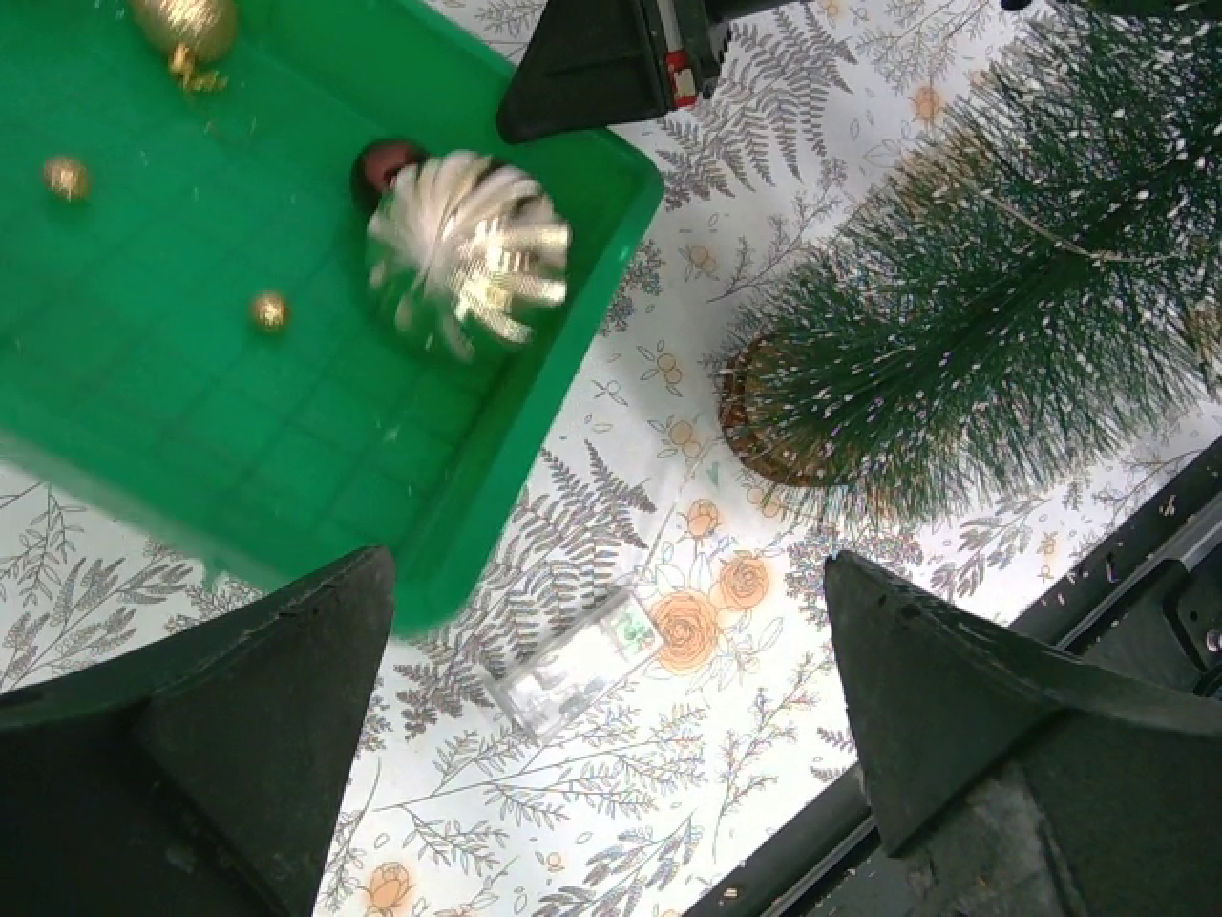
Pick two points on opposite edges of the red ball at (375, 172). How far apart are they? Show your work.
Real span ≈ 3.2 cm
Opposite edges: (353, 195), (406, 142)
Span in pixels = sqrt((406 - 353)^2 + (195 - 142)^2) = 75 px
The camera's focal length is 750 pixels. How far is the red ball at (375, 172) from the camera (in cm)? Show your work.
Distance from the camera = focal length * real span / span in pixels = 750 * 3.2 / 75 = 32.0 cm
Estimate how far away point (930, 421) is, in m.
0.24
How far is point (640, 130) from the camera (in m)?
0.39
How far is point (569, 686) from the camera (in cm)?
33.8
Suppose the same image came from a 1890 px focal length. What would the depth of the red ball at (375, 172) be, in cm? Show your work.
Distance from the camera = focal length * real span / span in pixels = 1890 * 3.2 / 75 = 80.6 cm
